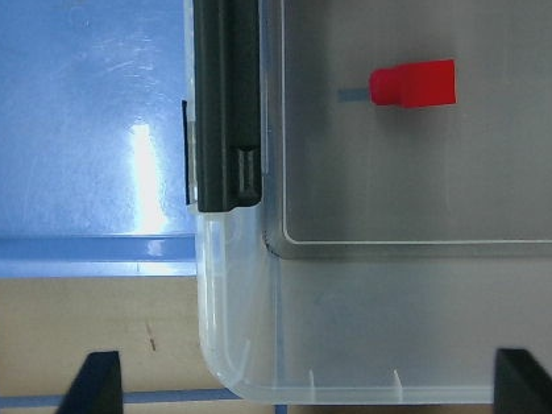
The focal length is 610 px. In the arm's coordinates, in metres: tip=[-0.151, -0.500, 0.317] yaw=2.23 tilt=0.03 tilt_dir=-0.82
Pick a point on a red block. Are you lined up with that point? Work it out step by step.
Red block: pixel (416, 85)
Where the gripper would land: (292, 167)
Gap right in the image ≈ 0.087 m
Gap up in the image ≈ 0.064 m
Image right, in the arm's axes = (cos(yaw), sin(yaw)) = (cos(2.23), sin(2.23)) = (-0.612, 0.790)
Image up, in the arm's axes = (-sin(yaw), cos(yaw)) = (-0.790, -0.612)
Move = gap right × image right + gap up × image up = 0.087 × (-0.612, 0.790) + 0.064 × (-0.790, -0.612) = (-0.104, 0.030) m
Goal = tip + move = (-0.151, -0.500) + (-0.104, 0.030) = (-0.255, -0.470) m
Length of the move = √((-0.104)² + 0.030²) = 0.108 m
Lined up (within 0.02 m)? 0.108 ≥ 0.02, so no
